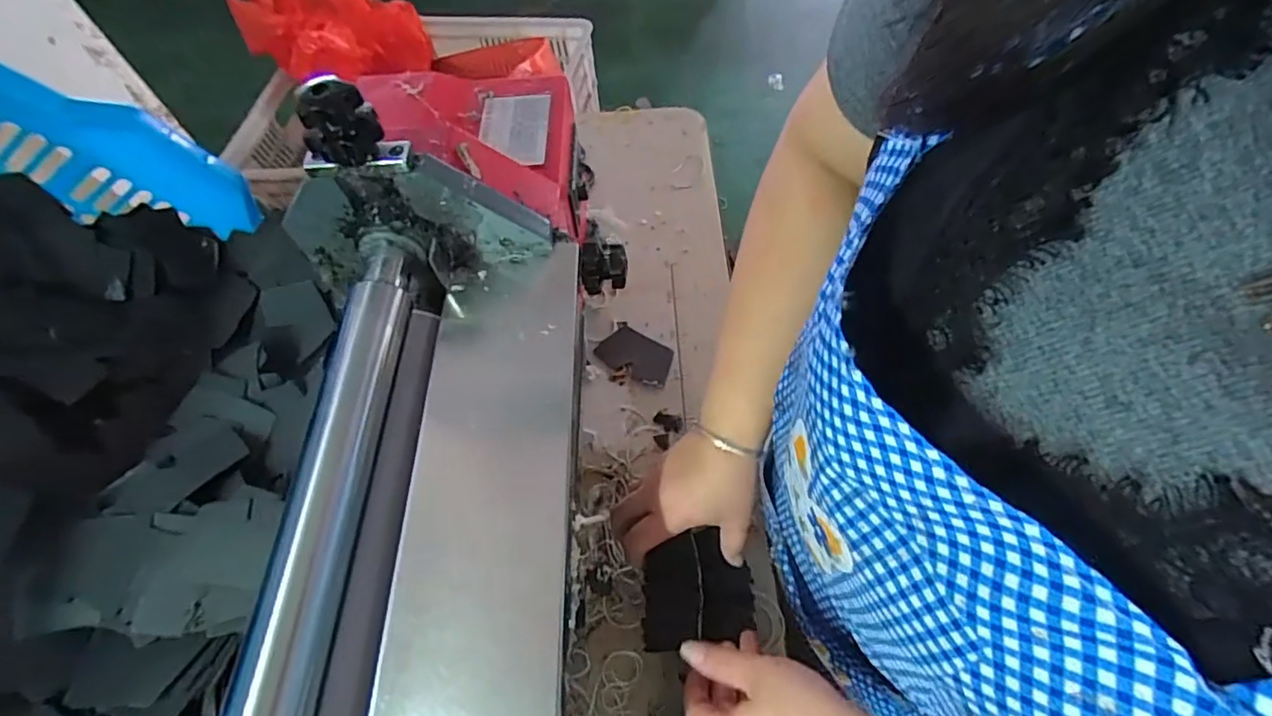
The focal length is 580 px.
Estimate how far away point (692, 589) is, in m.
0.444
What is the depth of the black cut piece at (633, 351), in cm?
62.4
